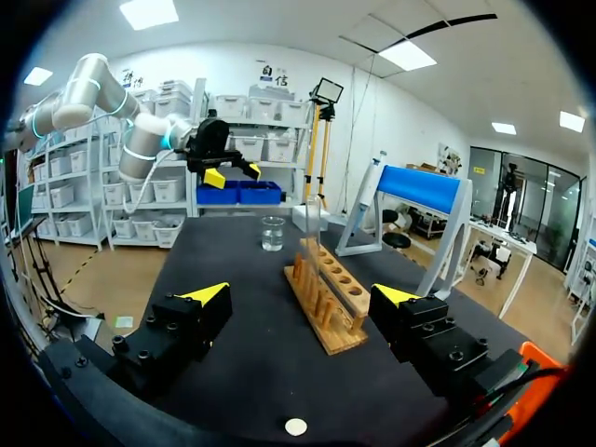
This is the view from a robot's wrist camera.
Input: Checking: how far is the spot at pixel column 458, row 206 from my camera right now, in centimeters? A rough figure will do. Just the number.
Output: 26
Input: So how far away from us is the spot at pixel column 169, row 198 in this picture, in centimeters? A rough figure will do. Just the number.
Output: 164
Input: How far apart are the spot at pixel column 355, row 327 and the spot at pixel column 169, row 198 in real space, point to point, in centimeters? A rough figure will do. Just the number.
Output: 201
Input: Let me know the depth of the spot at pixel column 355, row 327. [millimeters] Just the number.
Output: 250
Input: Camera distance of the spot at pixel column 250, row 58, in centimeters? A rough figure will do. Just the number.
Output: 186
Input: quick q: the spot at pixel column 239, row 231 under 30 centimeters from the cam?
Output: No
